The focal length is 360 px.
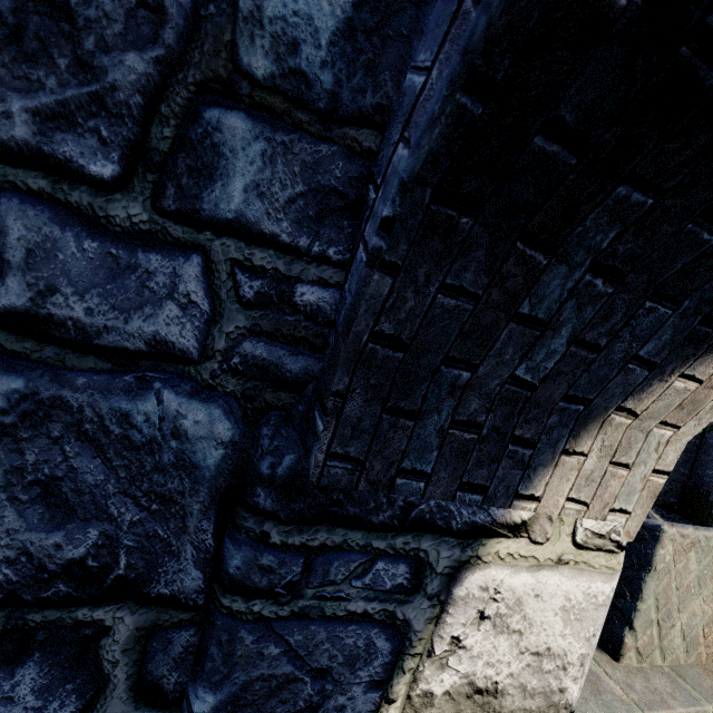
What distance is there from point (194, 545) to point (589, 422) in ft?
3.95

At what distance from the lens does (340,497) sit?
0.96 m

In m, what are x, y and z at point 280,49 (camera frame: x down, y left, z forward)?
(-0.72, 0.18, 0.84)

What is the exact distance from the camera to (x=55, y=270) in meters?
0.77

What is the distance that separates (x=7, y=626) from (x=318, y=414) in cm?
88

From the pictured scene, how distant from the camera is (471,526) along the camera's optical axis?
3.59 ft

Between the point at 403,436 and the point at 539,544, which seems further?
the point at 539,544

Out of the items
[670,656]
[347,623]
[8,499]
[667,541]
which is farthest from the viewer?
[670,656]

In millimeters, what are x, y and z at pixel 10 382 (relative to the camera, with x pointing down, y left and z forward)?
(57, 755, 778)

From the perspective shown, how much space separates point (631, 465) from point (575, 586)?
1.55 feet

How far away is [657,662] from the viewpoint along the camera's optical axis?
96.0 inches

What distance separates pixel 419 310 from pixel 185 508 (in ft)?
2.56

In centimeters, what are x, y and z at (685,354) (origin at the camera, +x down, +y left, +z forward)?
(0, -93, 100)

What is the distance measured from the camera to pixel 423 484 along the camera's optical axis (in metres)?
1.02

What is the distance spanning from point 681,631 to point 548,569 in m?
2.35

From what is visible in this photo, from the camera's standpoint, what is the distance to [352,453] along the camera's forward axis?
3.08 feet

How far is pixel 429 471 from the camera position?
1.01m

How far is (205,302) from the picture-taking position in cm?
87

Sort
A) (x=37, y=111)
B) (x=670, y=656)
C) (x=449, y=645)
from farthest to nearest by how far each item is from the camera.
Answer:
(x=670, y=656)
(x=449, y=645)
(x=37, y=111)

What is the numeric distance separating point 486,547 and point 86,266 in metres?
1.33

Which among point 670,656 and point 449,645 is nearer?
point 449,645

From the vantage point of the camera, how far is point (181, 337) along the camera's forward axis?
87cm

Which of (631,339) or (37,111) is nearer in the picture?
(37,111)
